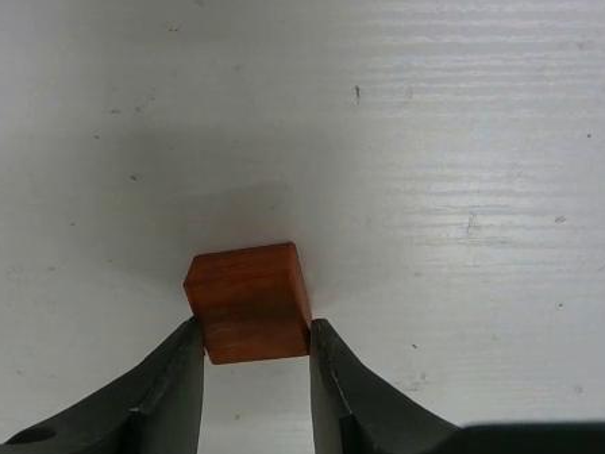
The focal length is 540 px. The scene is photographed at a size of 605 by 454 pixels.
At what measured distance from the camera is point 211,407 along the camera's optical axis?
0.18m

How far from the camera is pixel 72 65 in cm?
12.4

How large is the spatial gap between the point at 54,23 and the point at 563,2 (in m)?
0.11

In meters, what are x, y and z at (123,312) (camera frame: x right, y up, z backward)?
(-0.055, -0.026, -0.160)

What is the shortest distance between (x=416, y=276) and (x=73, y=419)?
0.10m

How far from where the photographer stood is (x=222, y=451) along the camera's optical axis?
0.19 metres

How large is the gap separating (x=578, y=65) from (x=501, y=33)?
2.0cm

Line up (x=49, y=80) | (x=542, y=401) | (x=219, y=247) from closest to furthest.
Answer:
(x=49, y=80) < (x=219, y=247) < (x=542, y=401)

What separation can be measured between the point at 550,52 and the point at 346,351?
3.15 inches

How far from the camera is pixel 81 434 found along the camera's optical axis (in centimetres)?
7.0

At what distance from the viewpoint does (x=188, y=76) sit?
0.12 meters

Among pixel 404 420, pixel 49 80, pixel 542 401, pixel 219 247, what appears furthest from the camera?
pixel 542 401

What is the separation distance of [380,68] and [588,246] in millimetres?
76

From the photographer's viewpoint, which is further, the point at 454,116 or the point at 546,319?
the point at 546,319

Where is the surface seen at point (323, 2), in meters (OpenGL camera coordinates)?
(0.004, 0.048, -0.118)

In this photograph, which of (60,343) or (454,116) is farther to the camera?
(60,343)

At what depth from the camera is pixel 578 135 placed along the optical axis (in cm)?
13.2

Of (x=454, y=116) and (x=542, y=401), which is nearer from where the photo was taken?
(x=454, y=116)

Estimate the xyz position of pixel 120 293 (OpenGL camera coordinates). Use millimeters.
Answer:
(-54, -20, -156)

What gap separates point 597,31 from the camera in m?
0.12

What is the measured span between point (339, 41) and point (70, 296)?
0.11 metres

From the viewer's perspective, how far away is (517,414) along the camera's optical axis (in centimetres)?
17.8

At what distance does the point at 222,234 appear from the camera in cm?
14.6
